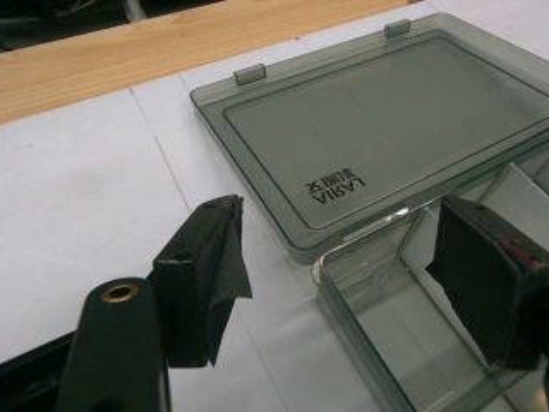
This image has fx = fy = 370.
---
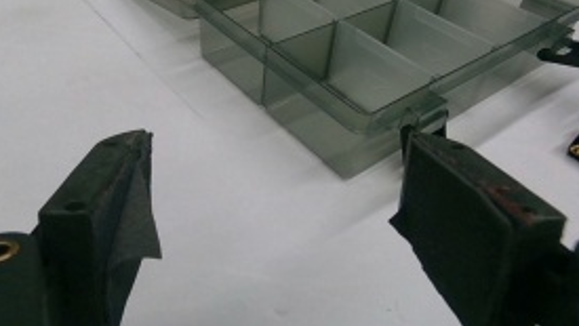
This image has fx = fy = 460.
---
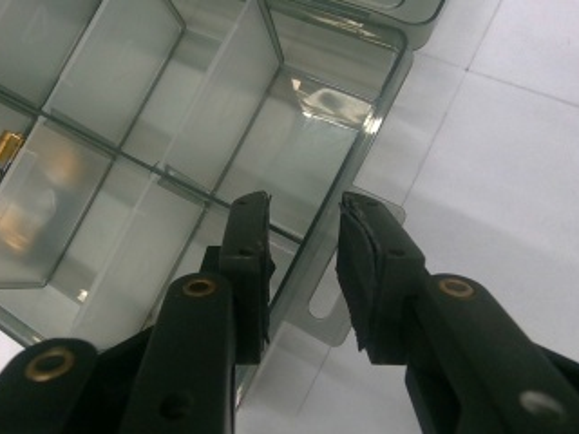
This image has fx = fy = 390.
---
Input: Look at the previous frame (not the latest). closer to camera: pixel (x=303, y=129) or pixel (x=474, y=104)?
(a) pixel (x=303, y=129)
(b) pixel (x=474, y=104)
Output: (a) pixel (x=303, y=129)
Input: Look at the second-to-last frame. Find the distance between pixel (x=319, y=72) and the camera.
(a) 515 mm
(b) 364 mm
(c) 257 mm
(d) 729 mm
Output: (c) 257 mm
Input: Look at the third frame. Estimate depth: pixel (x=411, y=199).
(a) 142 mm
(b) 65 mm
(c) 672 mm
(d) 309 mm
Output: (a) 142 mm
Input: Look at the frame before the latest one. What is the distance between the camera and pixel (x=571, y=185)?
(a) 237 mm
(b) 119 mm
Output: (a) 237 mm
